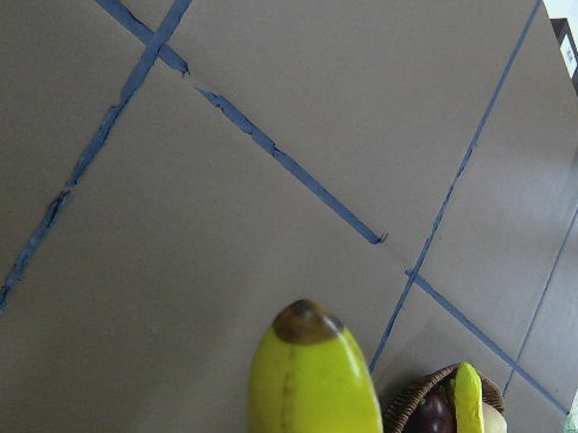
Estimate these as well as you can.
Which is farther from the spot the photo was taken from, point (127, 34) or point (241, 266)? point (241, 266)
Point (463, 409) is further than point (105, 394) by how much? 244 mm
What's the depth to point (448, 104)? 601 mm
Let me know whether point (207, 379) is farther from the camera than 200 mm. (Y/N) Y
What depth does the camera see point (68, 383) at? 351 mm
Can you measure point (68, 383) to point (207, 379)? 115 mm
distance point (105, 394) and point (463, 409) 412 mm
